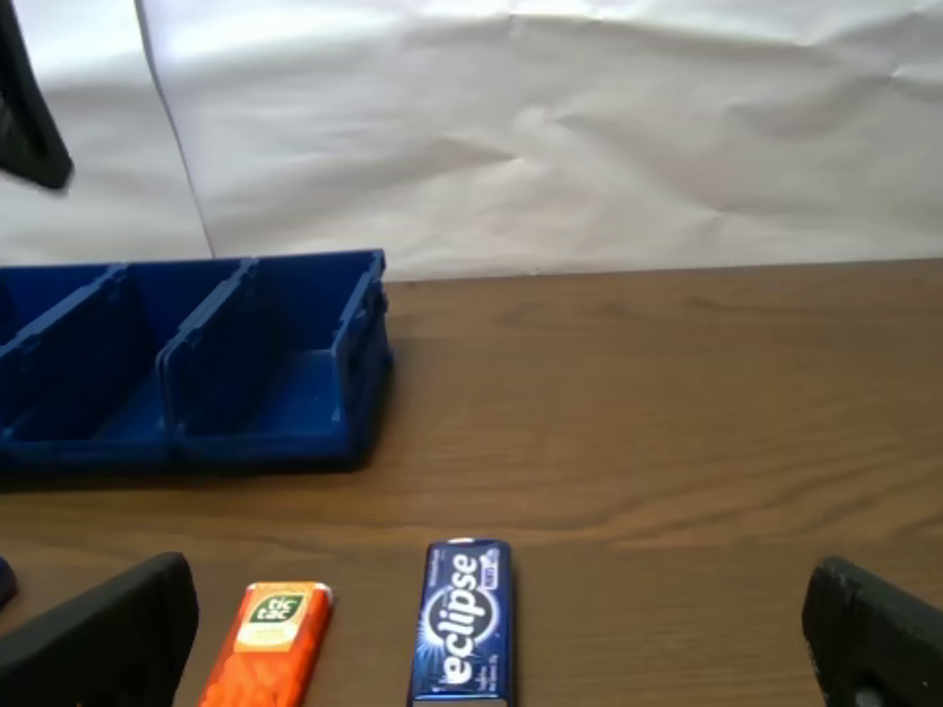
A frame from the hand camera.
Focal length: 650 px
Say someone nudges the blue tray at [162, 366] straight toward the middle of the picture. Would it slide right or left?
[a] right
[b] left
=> [a] right
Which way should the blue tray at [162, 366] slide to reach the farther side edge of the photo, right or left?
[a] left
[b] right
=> [b] right
